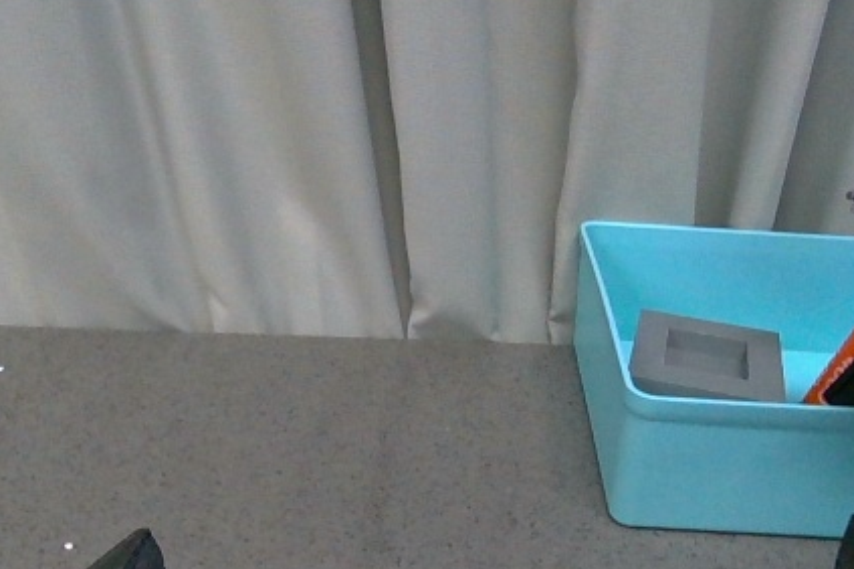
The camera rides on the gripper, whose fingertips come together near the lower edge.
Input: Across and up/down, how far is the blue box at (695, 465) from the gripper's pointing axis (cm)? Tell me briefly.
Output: It's 14.7 cm right and 18.8 cm down.
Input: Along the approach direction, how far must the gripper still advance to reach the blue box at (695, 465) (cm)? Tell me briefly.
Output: 29.3 cm along the approach axis.
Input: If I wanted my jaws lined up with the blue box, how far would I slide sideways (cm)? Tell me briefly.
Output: I'd say 14.7 cm right.
